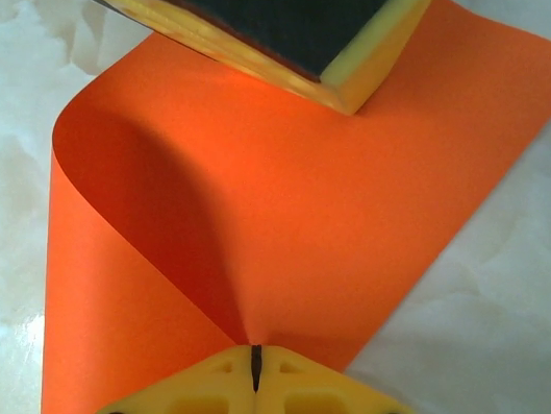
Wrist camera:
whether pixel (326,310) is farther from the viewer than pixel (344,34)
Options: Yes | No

Yes

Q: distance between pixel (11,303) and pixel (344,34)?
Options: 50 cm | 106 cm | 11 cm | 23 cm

11 cm

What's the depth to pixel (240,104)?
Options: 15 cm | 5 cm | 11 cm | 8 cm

11 cm

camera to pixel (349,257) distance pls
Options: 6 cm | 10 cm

10 cm

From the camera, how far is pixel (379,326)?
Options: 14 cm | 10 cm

10 cm

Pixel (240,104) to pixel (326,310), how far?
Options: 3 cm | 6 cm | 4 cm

6 cm

